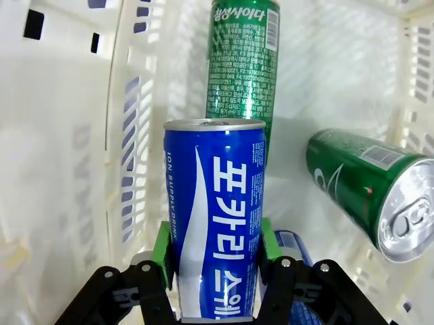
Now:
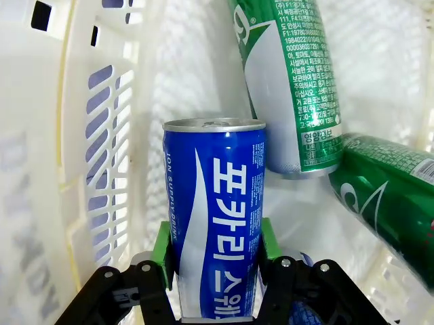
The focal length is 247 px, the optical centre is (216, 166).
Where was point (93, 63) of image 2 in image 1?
[128, 76]
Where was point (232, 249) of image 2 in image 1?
moved
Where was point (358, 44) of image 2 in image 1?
[337, 54]
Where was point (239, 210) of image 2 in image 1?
moved
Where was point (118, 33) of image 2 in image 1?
[141, 50]
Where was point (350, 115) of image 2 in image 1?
[330, 114]
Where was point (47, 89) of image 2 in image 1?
[101, 95]
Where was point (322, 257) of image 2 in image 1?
[310, 236]
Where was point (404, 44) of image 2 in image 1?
[381, 51]
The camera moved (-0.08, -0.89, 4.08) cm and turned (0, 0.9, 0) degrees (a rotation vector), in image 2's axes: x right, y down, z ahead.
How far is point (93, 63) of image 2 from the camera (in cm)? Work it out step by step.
In image 1: (128, 76)
Lens distortion: too large to triangulate
Depth by eye ≈ 9.4 cm
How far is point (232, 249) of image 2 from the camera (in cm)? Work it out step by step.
In image 1: it moved, so can't triangulate
Depth by eye ≈ 11.3 cm
